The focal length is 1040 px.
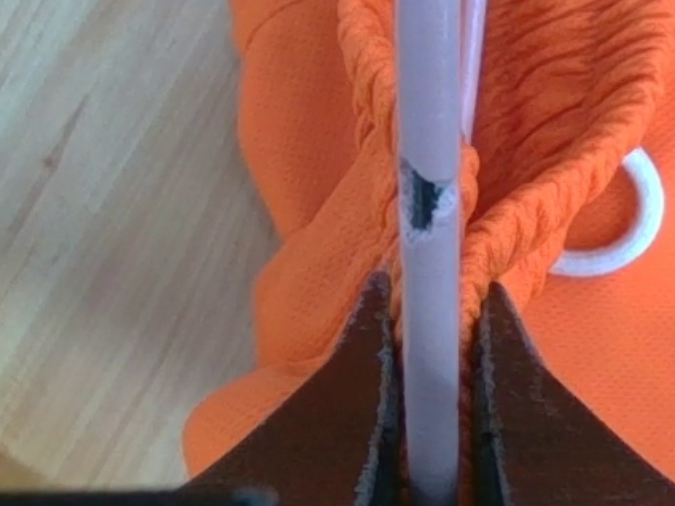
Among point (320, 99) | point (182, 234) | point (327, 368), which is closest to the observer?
point (327, 368)

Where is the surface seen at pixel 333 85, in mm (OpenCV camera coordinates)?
(0, -37, 229)

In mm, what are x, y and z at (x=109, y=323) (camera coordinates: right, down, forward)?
(-58, 18, 276)

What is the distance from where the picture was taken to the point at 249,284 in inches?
10.69

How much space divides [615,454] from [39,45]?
0.691 feet

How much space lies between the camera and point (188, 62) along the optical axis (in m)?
0.260

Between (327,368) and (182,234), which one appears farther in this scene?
(182,234)

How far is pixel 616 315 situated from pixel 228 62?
11.3 centimetres

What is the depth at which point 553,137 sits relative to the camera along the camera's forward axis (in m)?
0.198

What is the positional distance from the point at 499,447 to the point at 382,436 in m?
0.011

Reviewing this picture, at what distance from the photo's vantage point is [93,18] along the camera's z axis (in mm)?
259

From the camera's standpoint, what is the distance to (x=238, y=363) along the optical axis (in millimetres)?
277

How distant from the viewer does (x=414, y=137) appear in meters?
0.083

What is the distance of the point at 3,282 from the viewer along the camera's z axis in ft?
0.903

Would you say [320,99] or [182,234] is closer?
[320,99]

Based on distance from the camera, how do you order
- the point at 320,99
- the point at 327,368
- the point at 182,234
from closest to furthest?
1. the point at 327,368
2. the point at 320,99
3. the point at 182,234

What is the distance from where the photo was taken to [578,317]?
228 mm

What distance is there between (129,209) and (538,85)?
0.117m

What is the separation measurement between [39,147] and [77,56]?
2.5cm

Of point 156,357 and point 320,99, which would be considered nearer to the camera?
point 320,99

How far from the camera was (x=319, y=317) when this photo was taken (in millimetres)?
200

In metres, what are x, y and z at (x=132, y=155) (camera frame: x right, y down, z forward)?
(-0.051, -0.025, 0.266)
